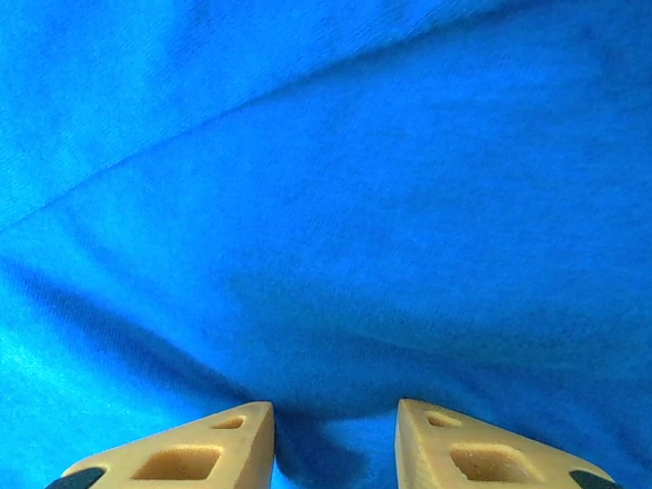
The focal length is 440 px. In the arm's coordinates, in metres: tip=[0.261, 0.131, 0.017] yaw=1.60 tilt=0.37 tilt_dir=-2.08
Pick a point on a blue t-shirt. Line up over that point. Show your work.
Blue t-shirt: pixel (326, 210)
Going straight down, the gripper lands at: (337, 420)
Error right in the picture: about -0.002 m
Error up in the picture: about 0.047 m
Picture right, in the arm's axes = (cos(yaw), sin(yaw)) = (cos(1.60), sin(1.60)) = (-0.029, 1.000)
Picture up, in the arm's axes = (-sin(yaw), cos(yaw)) = (-1.000, -0.029)
Move = error right * picture right + error up * picture up = -0.002 * (-0.029, 1.000) + 0.047 * (-1.000, -0.029) = (-0.047, -0.003) m
New position = tip + move = (0.261, 0.131) + (-0.047, -0.003) = (0.214, 0.128) m
Distance to move = sqrt((-0.047)^2 + (-0.003)^2) = 0.047 m
Lined up before the move (within 0.02 m)? 0.047 >= 0.02, so no
